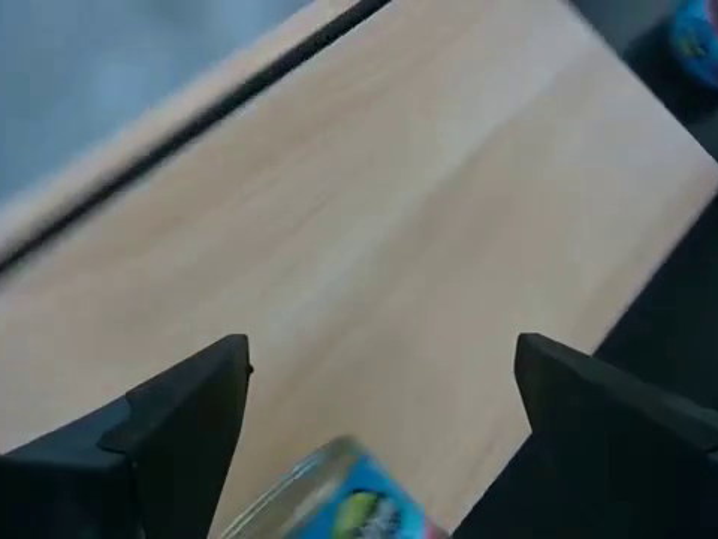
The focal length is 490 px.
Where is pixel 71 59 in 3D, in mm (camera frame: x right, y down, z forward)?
(-412, -301, 677)

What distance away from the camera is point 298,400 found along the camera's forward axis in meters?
0.19

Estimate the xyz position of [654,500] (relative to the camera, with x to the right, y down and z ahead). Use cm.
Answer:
(4.1, 3.2, 6.7)

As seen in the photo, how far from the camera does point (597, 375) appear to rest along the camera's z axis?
0.274ft

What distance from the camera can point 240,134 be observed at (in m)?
0.21

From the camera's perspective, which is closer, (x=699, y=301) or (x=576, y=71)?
(x=576, y=71)

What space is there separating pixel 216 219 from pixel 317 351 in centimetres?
6.9

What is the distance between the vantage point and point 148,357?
182 mm

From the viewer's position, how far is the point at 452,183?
0.23 m

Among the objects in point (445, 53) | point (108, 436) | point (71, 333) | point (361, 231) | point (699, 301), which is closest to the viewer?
point (108, 436)

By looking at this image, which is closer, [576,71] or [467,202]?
[467,202]

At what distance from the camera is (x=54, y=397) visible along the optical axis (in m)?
0.17

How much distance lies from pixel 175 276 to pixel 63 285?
4.2cm

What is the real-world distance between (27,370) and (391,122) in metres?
0.18

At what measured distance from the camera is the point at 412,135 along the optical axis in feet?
0.77

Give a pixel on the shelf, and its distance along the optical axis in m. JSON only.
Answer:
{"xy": [356, 256], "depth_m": 0.212}

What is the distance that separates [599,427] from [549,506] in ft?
0.66

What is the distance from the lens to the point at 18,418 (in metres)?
0.17
